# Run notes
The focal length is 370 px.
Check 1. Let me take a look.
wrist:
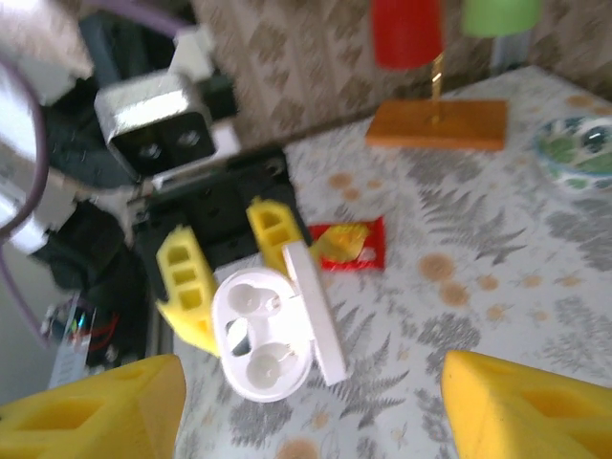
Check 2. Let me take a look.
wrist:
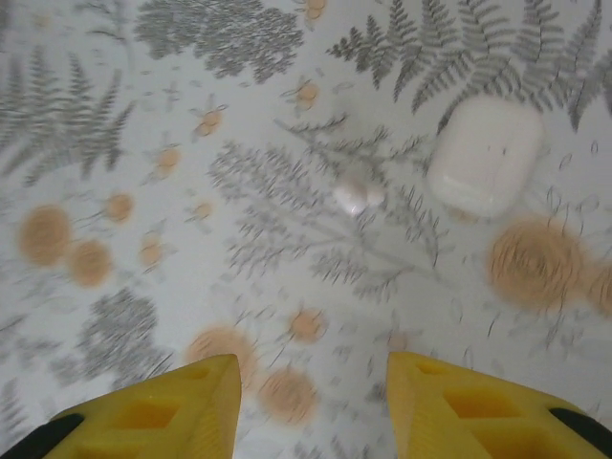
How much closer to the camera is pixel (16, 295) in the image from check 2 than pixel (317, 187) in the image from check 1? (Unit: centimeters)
34.4 centimetres.
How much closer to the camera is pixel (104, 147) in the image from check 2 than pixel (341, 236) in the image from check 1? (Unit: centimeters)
23.5 centimetres.
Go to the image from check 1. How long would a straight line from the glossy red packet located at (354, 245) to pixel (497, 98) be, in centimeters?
41.7 centimetres.
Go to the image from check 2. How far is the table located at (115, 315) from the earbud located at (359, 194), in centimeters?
16.2 centimetres.
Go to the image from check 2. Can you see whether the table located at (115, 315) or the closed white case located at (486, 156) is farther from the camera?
The table.
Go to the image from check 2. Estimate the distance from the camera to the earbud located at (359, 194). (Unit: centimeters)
20.6 centimetres.
